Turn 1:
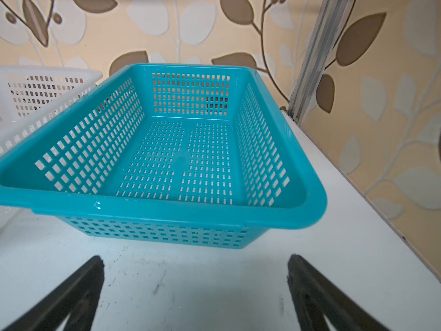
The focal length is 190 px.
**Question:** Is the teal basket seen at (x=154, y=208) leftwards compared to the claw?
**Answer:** yes

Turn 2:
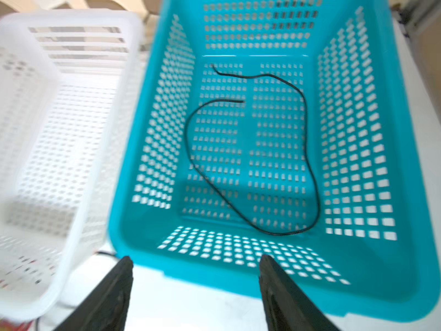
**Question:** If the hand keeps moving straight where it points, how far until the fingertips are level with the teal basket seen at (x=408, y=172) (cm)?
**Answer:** Something like 6.8 centimetres.

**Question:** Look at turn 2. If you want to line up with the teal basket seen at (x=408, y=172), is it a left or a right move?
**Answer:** Should be right.

